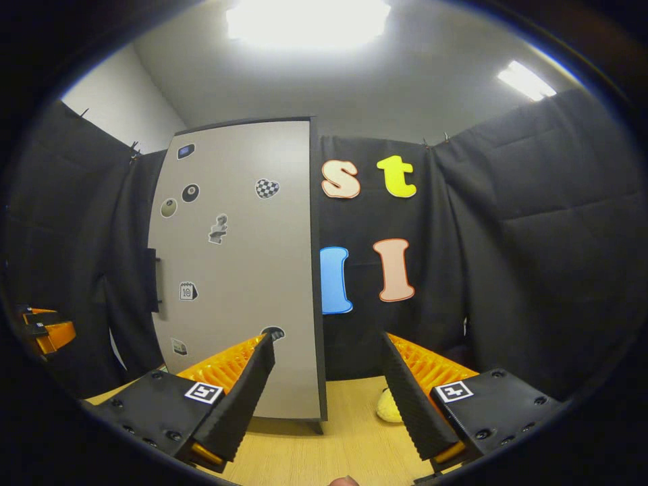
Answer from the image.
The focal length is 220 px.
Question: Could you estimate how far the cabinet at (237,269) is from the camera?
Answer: 366 mm

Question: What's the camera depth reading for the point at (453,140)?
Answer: 1003 mm

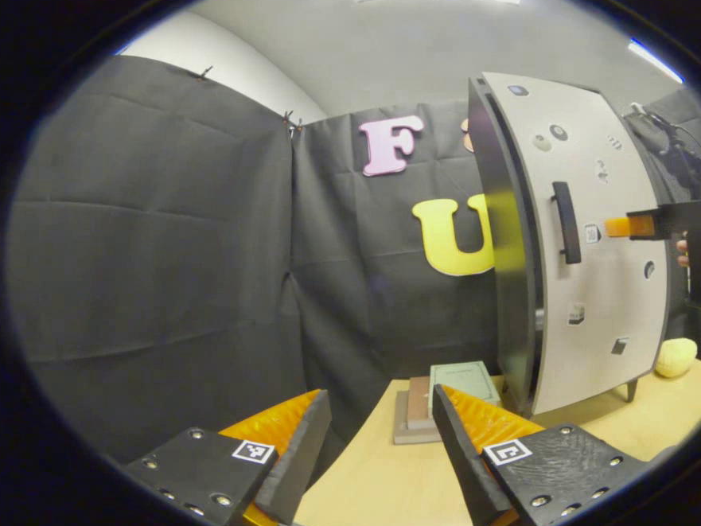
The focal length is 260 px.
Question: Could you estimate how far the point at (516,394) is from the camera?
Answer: 432 mm

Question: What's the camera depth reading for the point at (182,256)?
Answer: 626 mm

